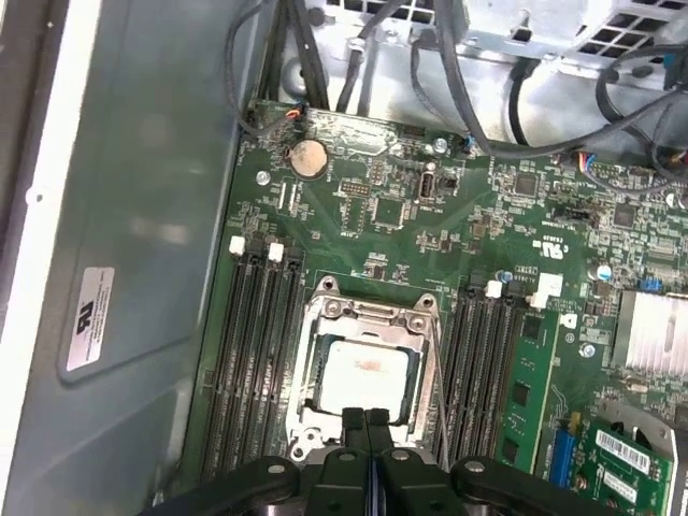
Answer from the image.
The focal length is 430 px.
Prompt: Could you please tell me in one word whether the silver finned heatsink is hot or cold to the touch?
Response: Unknown

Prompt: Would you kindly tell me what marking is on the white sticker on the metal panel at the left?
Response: The sticker has a black logo that looks like a backwards R joined to a U, along with some small print.

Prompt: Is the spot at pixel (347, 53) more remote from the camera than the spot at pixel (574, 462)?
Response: yes

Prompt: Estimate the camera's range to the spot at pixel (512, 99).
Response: 0.244 m

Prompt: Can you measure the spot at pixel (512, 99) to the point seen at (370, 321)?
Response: 0.151 m

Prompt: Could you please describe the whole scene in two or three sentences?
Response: The view looks down into an open metal computer chassis holding a green circuit board, with a processor in a metal frame and long dark slots on both sides of it. Black cables run across the top, and a silver finned heatsink sits at the right. Black gripper fingers reach in from the bottom edge.

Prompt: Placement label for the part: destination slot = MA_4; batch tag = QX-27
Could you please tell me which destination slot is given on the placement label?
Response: The destination slot given is MA_4.

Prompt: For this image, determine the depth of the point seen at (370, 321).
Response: 0.230 m

